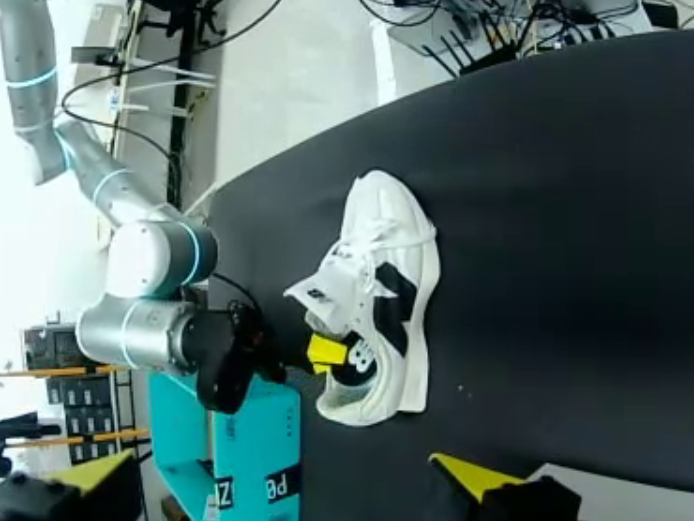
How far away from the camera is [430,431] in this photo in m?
0.42

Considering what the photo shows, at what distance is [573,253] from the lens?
1.055ft

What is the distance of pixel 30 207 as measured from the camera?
2.38 meters

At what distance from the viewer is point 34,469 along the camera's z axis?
194.6 centimetres

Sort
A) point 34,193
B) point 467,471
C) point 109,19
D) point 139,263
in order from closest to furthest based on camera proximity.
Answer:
point 467,471, point 139,263, point 34,193, point 109,19

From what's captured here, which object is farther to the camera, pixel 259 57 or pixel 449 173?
pixel 259 57

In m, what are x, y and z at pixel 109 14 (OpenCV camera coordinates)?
(-2.082, -2.527, 2.766)

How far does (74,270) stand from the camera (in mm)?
2601

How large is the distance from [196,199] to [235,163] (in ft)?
2.28

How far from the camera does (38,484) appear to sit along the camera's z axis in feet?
0.18

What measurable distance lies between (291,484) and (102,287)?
113.50 inches

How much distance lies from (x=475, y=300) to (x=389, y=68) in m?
1.43

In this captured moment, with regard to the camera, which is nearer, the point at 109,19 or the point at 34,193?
the point at 34,193

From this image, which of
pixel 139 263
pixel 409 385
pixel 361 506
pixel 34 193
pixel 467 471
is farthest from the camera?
pixel 34 193

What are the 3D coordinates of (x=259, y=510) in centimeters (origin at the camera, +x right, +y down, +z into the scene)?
(-13.0, 40.5, 53.7)

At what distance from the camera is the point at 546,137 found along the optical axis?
13.47 inches

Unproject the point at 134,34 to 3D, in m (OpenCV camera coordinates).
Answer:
(-1.583, -1.931, 2.493)

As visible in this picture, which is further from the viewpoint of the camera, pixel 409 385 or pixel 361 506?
pixel 361 506

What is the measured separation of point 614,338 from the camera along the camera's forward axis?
28.5 cm

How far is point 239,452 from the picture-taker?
1.717ft

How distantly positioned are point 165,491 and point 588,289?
384.0 cm

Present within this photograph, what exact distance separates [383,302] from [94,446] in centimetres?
293.4

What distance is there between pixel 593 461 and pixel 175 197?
3573 millimetres
